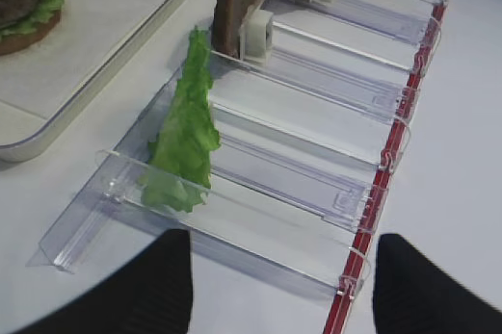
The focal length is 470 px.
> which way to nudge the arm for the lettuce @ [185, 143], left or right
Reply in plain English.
Left, I think.
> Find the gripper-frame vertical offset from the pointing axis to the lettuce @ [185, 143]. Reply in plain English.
The gripper should go 2.5 cm down.
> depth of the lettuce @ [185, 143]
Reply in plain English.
It's 27.4 cm away.
